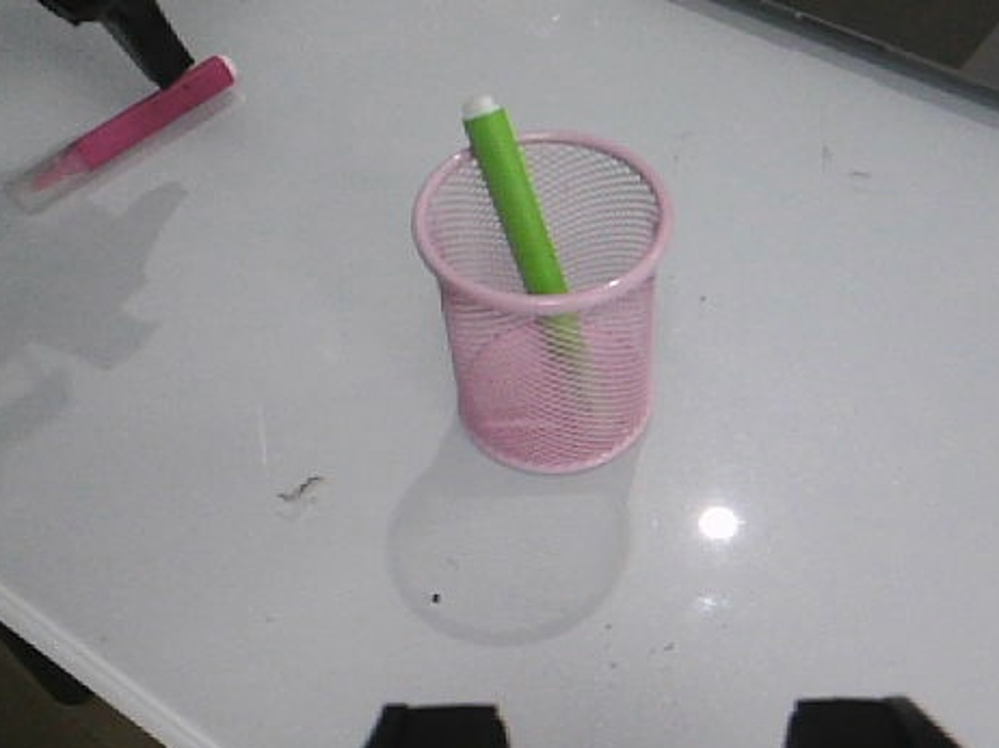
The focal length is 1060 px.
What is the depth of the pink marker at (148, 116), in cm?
53.0
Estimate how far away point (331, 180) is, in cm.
52.4
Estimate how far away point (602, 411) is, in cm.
40.2
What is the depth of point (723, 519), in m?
0.41
